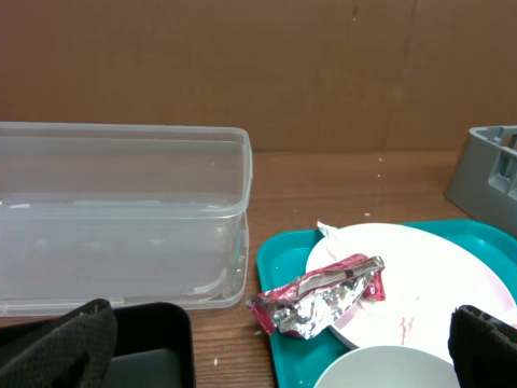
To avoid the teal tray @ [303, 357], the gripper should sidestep left.
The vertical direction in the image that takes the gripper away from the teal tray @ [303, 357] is up.
